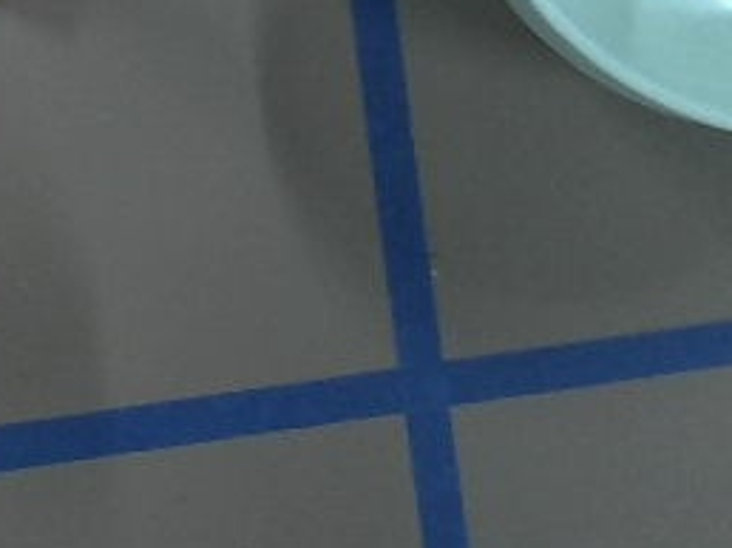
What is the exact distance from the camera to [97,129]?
0.263 meters

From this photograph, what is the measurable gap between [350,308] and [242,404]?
0.097 feet

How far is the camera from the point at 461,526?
0.276 meters

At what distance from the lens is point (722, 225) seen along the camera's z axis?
284 millimetres

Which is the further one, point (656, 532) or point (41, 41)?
point (656, 532)

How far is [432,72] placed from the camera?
0.899 feet

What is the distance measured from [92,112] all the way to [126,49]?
15 millimetres

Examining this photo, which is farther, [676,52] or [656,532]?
[656,532]

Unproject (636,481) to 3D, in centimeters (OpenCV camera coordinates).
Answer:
(5.4, 4.2, 28.2)

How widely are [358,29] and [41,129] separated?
0.224ft

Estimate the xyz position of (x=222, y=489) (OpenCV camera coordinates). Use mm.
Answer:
(-29, 44, 269)

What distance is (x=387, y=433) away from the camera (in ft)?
0.898

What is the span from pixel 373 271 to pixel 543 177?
4.0cm

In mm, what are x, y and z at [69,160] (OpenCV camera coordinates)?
(-60, -23, 262)

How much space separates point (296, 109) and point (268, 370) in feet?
0.176

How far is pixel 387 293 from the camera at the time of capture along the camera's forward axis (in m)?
0.273

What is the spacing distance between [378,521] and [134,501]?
50mm

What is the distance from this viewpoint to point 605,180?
280 mm

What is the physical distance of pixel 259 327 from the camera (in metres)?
0.269

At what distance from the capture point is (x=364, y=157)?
0.272 metres
